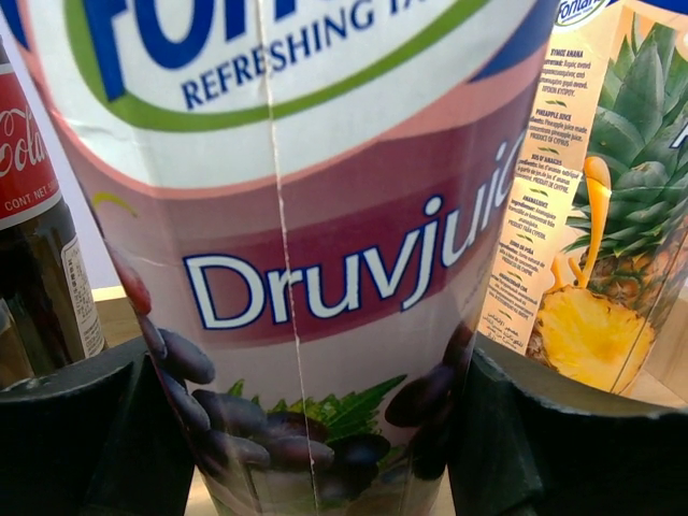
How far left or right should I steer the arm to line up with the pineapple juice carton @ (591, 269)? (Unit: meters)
Right by 0.104m
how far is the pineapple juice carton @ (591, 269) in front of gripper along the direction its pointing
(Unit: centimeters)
2.2cm
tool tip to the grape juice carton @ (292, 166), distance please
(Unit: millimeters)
103mm
